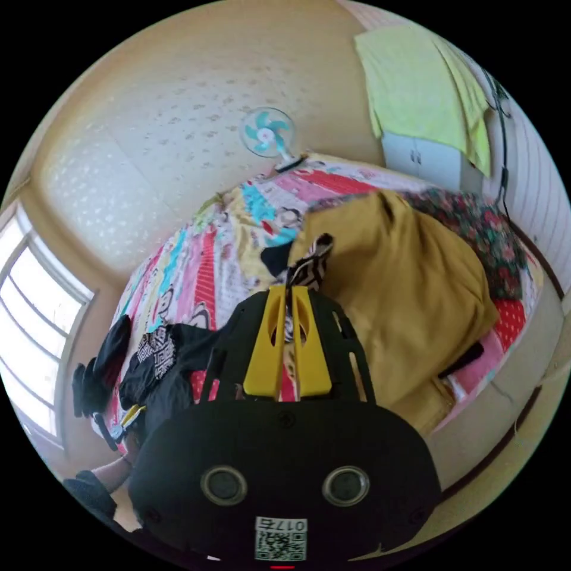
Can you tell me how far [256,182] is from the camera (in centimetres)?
94.5

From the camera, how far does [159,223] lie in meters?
1.091

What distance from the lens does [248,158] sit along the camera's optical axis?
950 millimetres

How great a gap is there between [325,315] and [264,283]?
29.8cm

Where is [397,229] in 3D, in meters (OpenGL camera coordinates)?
(0.134, 0.073, -0.163)

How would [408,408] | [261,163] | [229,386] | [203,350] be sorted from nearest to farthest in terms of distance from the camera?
[229,386], [408,408], [203,350], [261,163]

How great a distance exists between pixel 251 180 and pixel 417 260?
1.243m

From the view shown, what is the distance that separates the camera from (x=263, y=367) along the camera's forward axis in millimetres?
66

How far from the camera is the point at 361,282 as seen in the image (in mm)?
165

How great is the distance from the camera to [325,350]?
7.2cm

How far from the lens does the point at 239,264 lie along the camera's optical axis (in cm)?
46.7

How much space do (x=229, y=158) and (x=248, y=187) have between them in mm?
302

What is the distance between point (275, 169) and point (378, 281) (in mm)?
1064

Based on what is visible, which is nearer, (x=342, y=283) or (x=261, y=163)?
(x=342, y=283)

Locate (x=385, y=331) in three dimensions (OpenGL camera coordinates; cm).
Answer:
(9.2, -3.6, -13.4)

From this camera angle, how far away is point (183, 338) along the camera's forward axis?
1.318 feet

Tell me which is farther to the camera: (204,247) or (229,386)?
(204,247)

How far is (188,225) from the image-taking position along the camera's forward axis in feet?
3.556

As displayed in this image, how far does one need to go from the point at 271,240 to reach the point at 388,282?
0.375 metres

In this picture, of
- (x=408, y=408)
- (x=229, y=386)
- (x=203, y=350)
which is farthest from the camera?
(x=203, y=350)

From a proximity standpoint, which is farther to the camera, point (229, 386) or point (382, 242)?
point (382, 242)

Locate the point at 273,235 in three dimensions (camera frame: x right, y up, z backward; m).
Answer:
(-0.034, 0.166, -0.478)

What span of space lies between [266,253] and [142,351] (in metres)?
0.563
